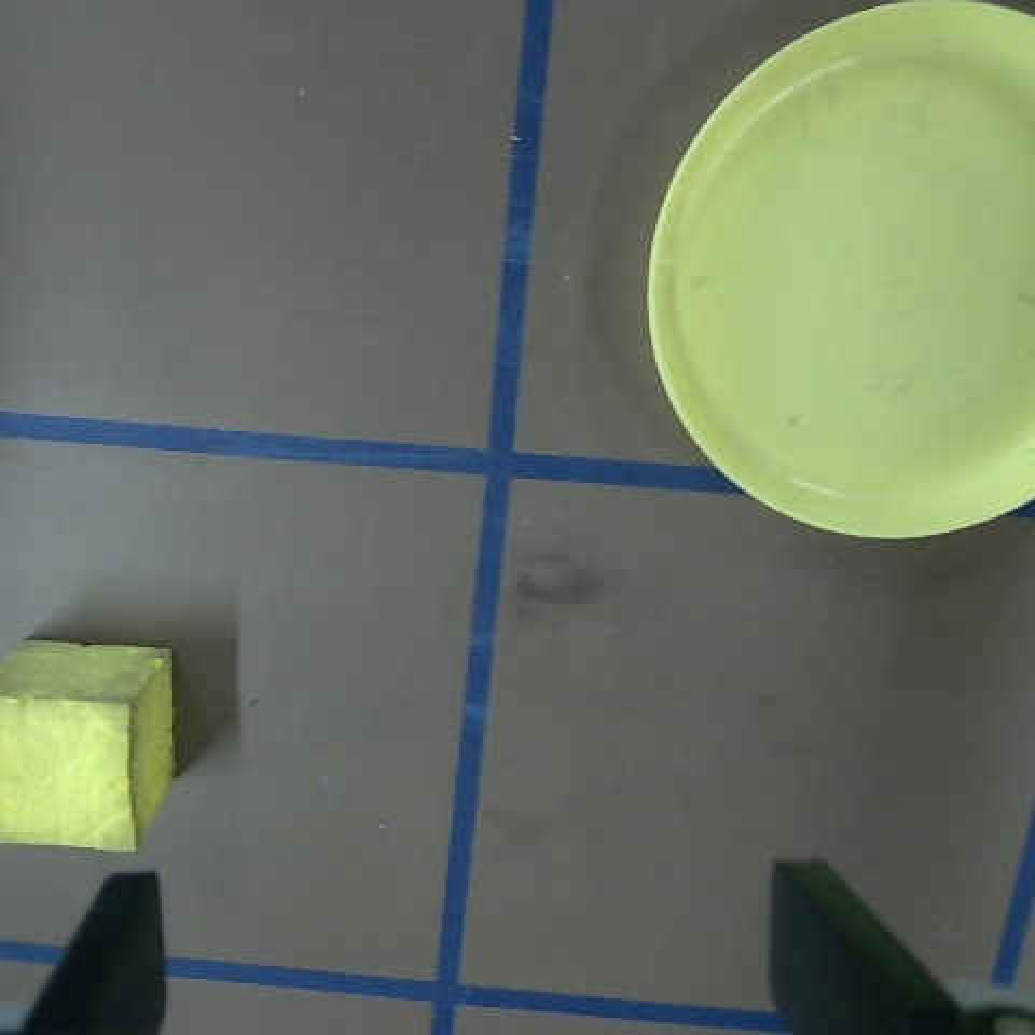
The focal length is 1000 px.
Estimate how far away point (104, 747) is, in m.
0.357
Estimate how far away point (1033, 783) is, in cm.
40.8
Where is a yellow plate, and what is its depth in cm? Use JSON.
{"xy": [861, 270], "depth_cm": 36.4}
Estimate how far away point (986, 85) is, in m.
0.346
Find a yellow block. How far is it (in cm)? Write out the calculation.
Location: (70, 723)
Opposite edges: (64, 844), (76, 644)
Size in the image = √((76 − 64)² + (844 − 644)²) = 200 px
Physical size ≈ 7.8 cm
Distance = focal length × physical size ÷ size in the image = 1000 × 7.8 ÷ 200 = 39.0 cm
